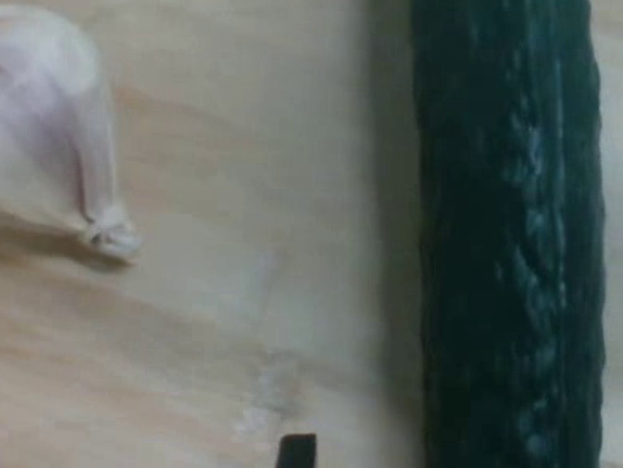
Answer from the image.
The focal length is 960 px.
<question>How far back from the lens is the bulb seen at (x=10, y=124) (mm)? Just the number.</question>
<answer>197</answer>
<question>When you look at this photo, can you tell me which of the two, point (x=362, y=340) or point (x=582, y=286), is positioned farther away from the camera that took it?</question>
<answer>point (x=362, y=340)</answer>
<question>What distance separates the cucumber seen at (x=511, y=260) from the camera (mm)? Just the number.</question>
<answer>191</answer>
<question>Report the depth value at point (x=111, y=61). In mm, please. Just the number.</question>
<answer>238</answer>
<question>What's the z-distance of point (x=179, y=443) from the camera (mm)? Just the number.</question>
<answer>227</answer>
